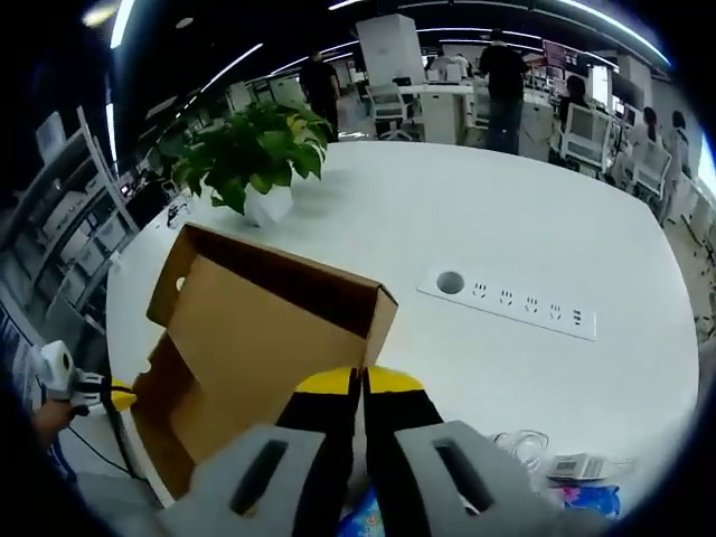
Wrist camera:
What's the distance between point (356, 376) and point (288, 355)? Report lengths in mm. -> Roughly 78 mm in a straight line.
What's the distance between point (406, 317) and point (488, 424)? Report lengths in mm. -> Roughly 177 mm in a straight line.
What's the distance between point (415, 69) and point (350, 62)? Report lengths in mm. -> Roughly 1553 mm in a straight line.
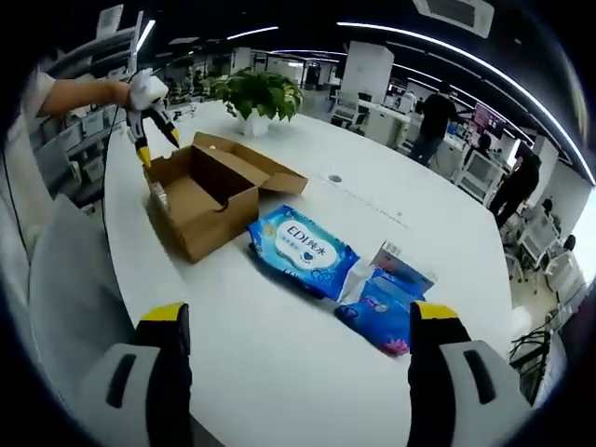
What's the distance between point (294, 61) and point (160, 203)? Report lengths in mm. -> Roughly 6598 mm in a straight line.
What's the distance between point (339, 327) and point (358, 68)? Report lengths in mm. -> Roughly 5978 mm in a straight line.
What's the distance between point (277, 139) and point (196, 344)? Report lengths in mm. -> Roughly 761 mm in a straight line.
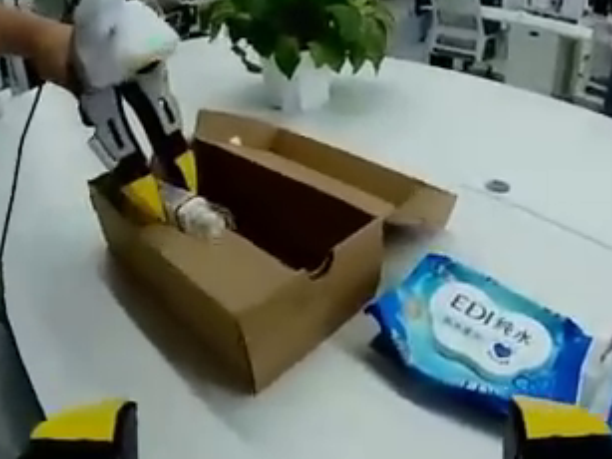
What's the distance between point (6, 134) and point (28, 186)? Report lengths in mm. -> Roughly 463 mm in a straight line.
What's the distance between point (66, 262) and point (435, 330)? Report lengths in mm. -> Roughly 425 mm in a straight line.
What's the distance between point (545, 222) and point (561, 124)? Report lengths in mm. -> Roughly 436 mm in a straight line.
